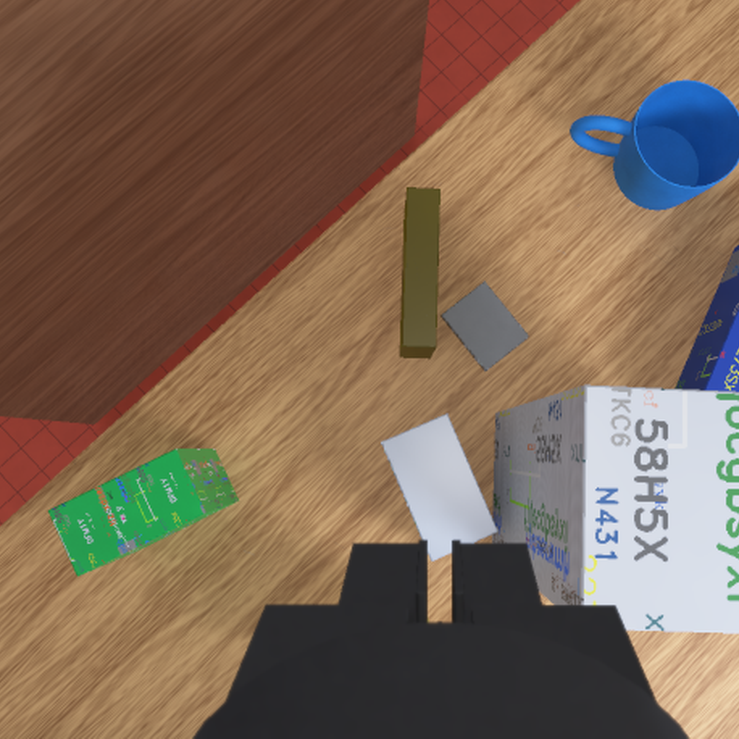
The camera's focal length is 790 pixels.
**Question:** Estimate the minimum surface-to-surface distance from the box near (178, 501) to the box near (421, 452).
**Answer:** Around 10.7 cm

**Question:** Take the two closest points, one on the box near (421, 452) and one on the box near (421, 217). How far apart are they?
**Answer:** Around 4.3 cm

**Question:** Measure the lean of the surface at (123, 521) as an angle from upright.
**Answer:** Around 90°

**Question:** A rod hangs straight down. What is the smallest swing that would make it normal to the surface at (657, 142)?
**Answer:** Around 0°

